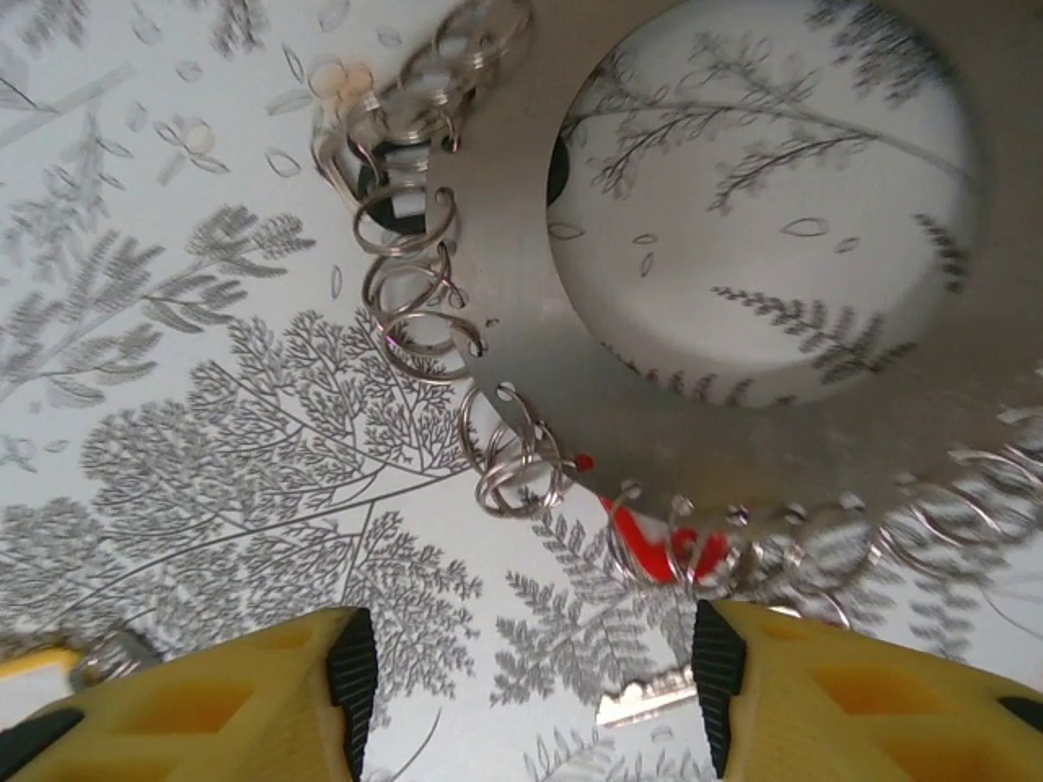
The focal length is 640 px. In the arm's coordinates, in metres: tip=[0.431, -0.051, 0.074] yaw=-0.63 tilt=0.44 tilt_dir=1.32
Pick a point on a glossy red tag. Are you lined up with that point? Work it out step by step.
Glossy red tag: at (652, 546)
Going straight down, the gripper lands at: (573, 533)
Offset right in the image: about 0.018 m
Offset up in the image: about -0.001 m
Image right, in the arm's axes = (cos(yaw), sin(yaw)) = (cos(-0.63), sin(-0.63)) = (0.808, -0.589)
Image up, in the arm's axes = (-sin(yaw), cos(yaw)) = (0.589, 0.808)
Move = offset right * image right + offset up * image up = 0.018 * (0.808, -0.589) + (-0.001) * (0.589, 0.808) = (0.014, -0.011) m
New position = tip + move = (0.431, -0.051) + (0.014, -0.011) = (0.445, -0.062) m
Distance to move = sqrt(0.014^2 + (-0.011)^2) = 0.018 m
Lined up (within 0.02 m)? 0.018 < 0.02, so yes
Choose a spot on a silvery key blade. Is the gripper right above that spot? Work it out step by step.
Silvery key blade: at (649, 704)
Going straight down, the gripper lands at: (573, 533)
Offset right in the image: about 0.017 m
Offset up in the image: about -0.041 m
Image right, in the arm's axes = (cos(yaw), sin(yaw)) = (cos(-0.63), sin(-0.63)) = (0.808, -0.589)
Image up, in the arm's axes = (-sin(yaw), cos(yaw)) = (0.589, 0.808)
Move = offset right * image right + offset up * image up = 0.017 * (0.808, -0.589) + (-0.041) * (0.589, 0.808) = (-0.010, -0.043) m
New position = tip + move = (0.431, -0.051) + (-0.010, -0.043) = (0.421, -0.094) m
Distance to move = sqrt((-0.010)^2 + (-0.043)^2) = 0.044 m
Lined up (within 0.02 m)? 0.044 >= 0.02, so no
